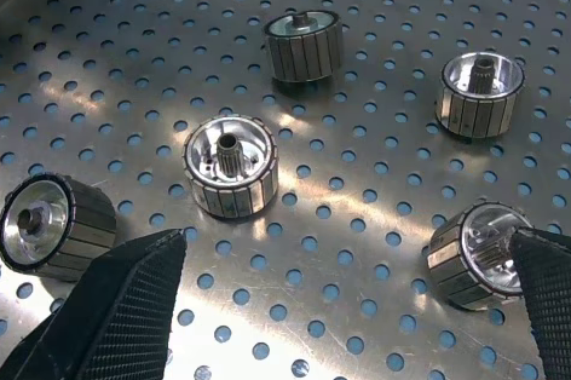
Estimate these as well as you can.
the shiny ridged roller at x=305, y=50 distance from lens = 225 mm.
the metal roller at x=58, y=220 width, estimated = 44 mm.
Distance (the metal roller at x=58, y=220, the shiny ridged roller at x=305, y=50) = 130 mm.
estimated depth of the metal roller at x=58, y=220 = 177 mm.
width of the shiny ridged roller at x=305, y=50 = 36 mm.
